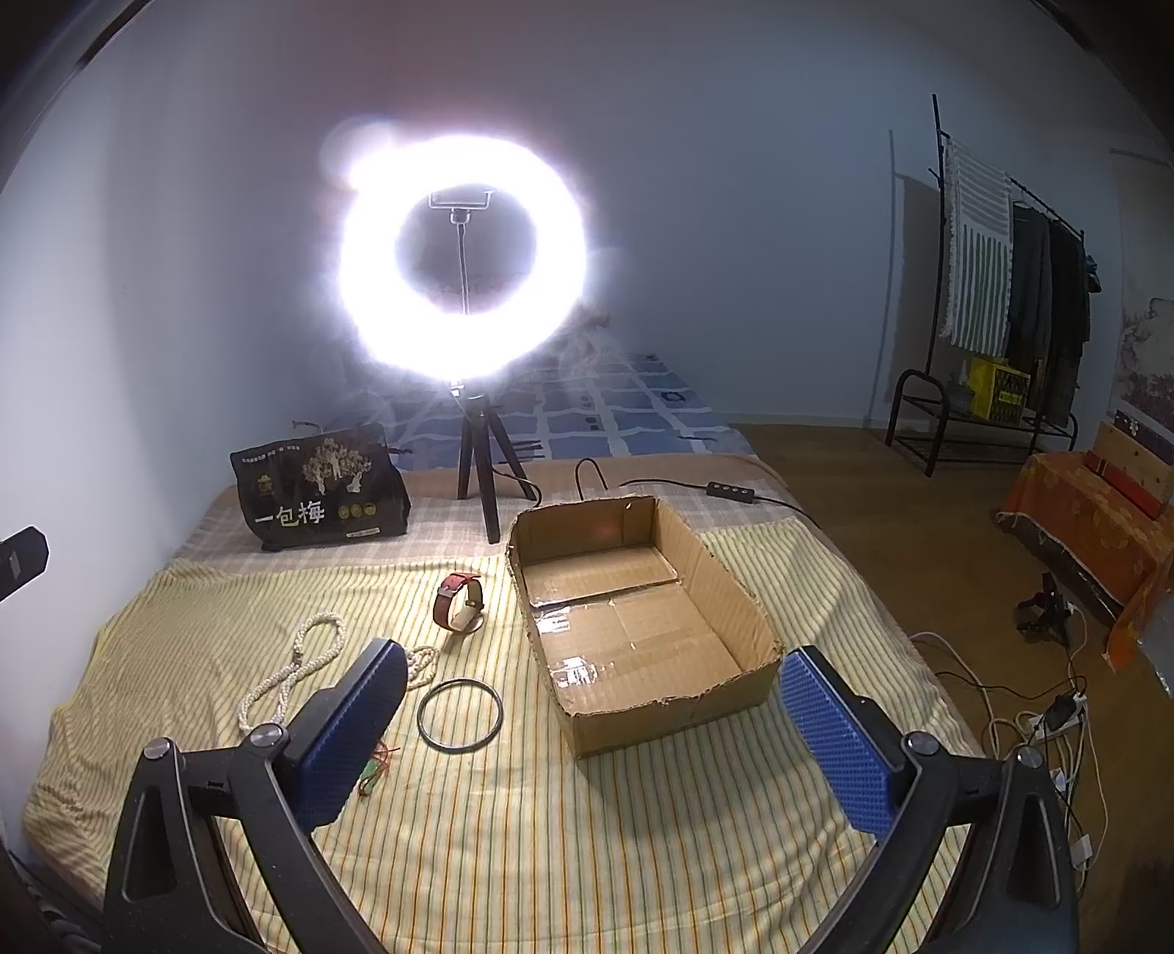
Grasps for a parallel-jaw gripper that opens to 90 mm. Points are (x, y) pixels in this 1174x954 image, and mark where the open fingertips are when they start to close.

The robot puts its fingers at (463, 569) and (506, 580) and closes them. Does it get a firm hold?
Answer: No

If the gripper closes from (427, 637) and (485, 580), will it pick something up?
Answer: Yes

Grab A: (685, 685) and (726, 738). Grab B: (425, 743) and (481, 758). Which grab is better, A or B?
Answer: A

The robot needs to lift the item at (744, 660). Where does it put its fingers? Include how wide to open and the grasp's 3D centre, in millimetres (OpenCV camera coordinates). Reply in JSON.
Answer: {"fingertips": [[514, 683], [588, 630]], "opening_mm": 79, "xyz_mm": [-29, 114, 340]}

